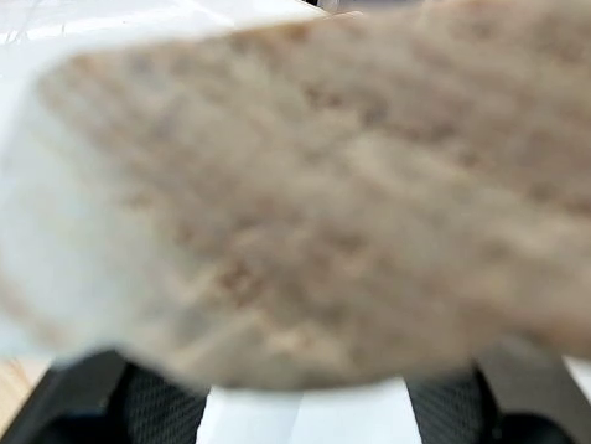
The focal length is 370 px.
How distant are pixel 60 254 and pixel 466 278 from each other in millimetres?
65

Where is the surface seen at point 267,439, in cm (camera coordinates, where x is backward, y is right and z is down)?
(-20.3, -1.5, 11.8)

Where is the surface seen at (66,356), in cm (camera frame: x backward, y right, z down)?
(-6.0, -3.6, 2.1)

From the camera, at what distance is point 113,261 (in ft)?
0.201

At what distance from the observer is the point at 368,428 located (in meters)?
0.217

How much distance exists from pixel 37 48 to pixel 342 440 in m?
0.529

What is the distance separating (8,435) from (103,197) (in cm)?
3.5

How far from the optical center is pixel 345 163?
0.186 ft

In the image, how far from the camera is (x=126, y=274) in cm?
6.1

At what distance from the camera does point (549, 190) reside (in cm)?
5.5

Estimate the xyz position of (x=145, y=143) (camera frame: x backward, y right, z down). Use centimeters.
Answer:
(-6.1, -2.4, -1.3)

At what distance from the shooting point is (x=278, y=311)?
57 millimetres

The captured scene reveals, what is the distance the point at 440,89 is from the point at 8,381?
0.223 metres

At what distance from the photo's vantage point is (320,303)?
5.7cm

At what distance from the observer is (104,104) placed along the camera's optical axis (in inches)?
2.48

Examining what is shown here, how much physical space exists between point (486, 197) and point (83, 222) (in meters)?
0.064

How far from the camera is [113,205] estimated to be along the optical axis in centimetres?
6.2

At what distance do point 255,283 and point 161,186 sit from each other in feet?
0.070
